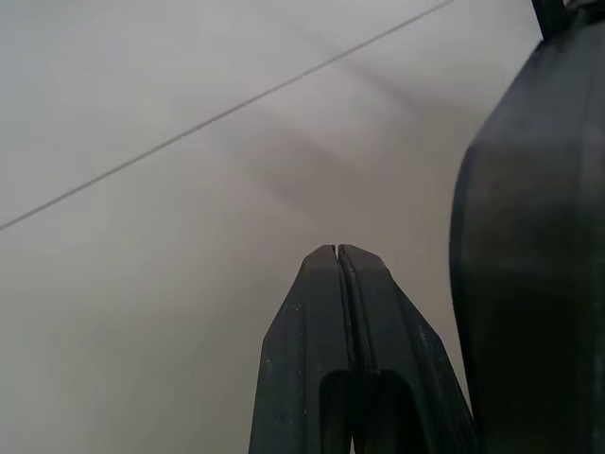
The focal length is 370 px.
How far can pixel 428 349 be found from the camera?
6.3 cm

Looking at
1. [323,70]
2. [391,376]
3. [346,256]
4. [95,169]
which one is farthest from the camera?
[323,70]

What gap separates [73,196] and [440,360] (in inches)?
5.25

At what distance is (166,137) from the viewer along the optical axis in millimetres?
155

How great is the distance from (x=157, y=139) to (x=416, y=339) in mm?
132

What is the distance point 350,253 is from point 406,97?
0.495 ft

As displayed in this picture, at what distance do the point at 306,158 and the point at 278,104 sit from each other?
0.04 meters

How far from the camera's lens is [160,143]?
153 millimetres

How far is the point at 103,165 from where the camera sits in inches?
5.66

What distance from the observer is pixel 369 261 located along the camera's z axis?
7.8 cm

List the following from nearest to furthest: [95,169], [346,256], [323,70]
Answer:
[346,256]
[95,169]
[323,70]

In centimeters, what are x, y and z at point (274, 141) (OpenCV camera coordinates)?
(-1.2, -3.9, 16.8)

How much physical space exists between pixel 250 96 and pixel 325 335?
14.6cm

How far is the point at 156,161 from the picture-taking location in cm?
14.9

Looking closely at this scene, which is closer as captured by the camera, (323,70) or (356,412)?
(356,412)

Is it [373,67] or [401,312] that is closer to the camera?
[401,312]

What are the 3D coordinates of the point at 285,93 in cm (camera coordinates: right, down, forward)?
(-0.9, -6.9, 18.8)

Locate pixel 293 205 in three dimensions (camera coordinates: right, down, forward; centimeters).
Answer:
(-0.3, -0.9, 14.6)

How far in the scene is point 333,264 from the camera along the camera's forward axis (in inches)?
3.10

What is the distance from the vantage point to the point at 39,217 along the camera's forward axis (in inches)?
5.05

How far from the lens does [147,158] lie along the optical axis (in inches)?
5.85

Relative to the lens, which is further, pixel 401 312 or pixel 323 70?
pixel 323 70
